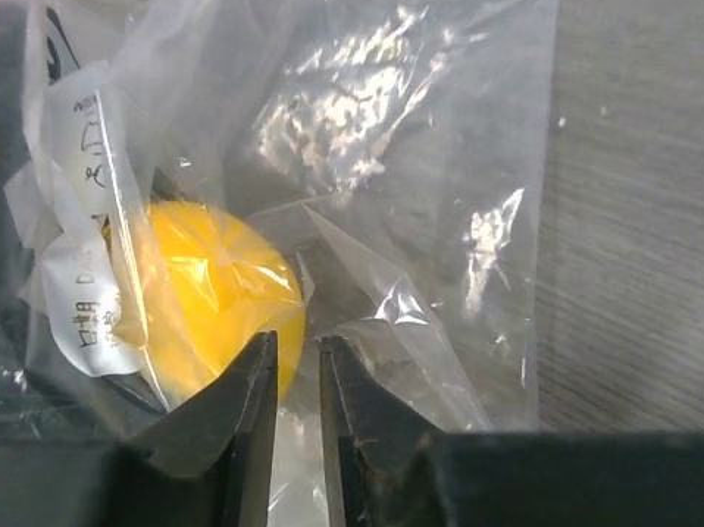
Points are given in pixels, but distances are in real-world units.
Measured point to point, the point at (165, 237) and the point at (416, 190) are 3.5 in apart.
Measured point to point, the point at (275, 304) and the point at (19, 24) are 4.6 in apart.
Measured point to point, the point at (519, 385) and the point at (501, 426) are 0.6 in apart.
